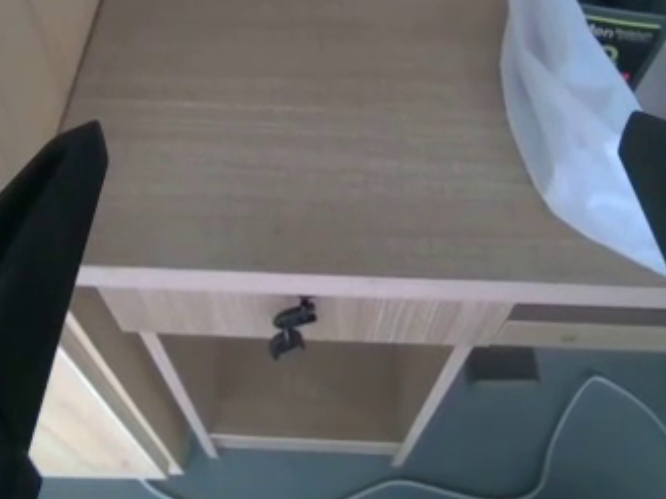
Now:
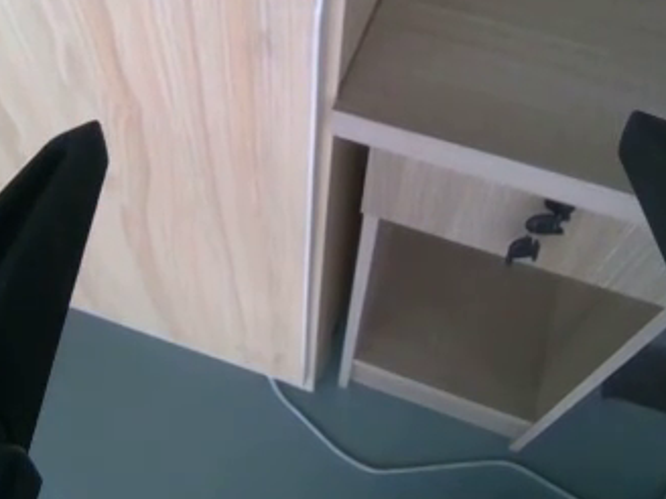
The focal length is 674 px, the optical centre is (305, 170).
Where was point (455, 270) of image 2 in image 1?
hidden
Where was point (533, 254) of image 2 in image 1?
[296, 345]
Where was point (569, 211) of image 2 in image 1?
[312, 302]
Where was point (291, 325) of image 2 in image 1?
[115, 438]
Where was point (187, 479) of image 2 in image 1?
out of view
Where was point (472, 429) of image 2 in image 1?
[351, 459]
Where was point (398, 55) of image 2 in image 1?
hidden
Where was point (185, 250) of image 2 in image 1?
out of view
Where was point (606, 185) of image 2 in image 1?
[331, 272]
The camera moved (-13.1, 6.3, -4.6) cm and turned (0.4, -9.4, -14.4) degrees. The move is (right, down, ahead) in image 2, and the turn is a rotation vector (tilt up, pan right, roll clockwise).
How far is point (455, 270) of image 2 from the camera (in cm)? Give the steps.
Same point in image 1: hidden, so can't triangulate
Depth by eye: about 102.4 cm
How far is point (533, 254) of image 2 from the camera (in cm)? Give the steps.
Same point in image 1: (296, 345)
Lens distortion: small
With the camera's turn undone = (296, 345) rotated by (-0.4, 9.4, 14.4) degrees = (362, 357)
Parallax in x = 362 - 533 = -171 px
Pixels from centre = 362 - 305 = 57 px
Depth = (focal length * move right - pixels from centre * move ahead) / parallax = (674 * (-13.1) - 57 * (-4.6)) / (-171) = (-8829.4 - (-262.2)) / (-171) = -8567.2 / (-171) = 50.1 cm
